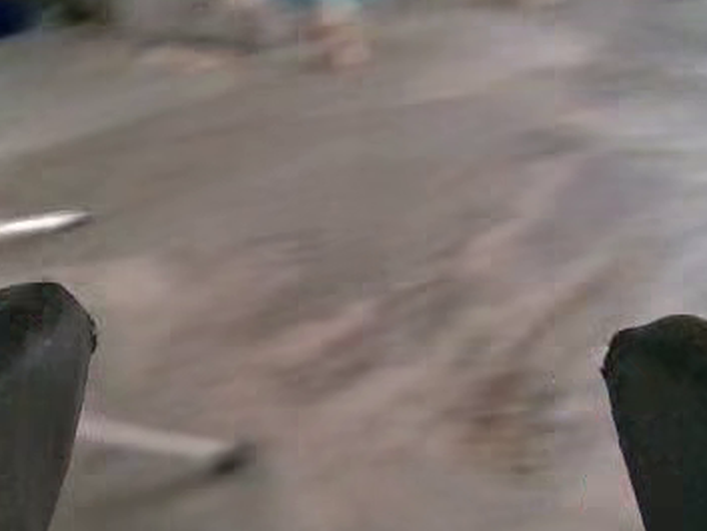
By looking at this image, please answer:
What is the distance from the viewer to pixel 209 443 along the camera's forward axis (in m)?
0.978

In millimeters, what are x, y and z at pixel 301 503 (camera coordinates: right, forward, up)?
(-61, 931, -276)

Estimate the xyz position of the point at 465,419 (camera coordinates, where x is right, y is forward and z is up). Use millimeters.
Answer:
(138, 1022, -193)

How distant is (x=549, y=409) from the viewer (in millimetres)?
1033

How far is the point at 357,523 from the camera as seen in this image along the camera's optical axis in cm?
91.4

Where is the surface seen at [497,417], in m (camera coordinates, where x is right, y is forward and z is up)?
(0.178, 1.022, -0.190)

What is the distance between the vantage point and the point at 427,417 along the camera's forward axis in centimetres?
102.1

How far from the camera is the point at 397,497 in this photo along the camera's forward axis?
0.938 meters

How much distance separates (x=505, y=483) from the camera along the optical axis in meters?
0.953

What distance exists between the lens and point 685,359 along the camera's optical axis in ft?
0.287

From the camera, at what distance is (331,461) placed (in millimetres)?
972

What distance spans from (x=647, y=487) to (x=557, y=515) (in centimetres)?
89.0

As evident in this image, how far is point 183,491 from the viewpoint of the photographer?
0.942 meters
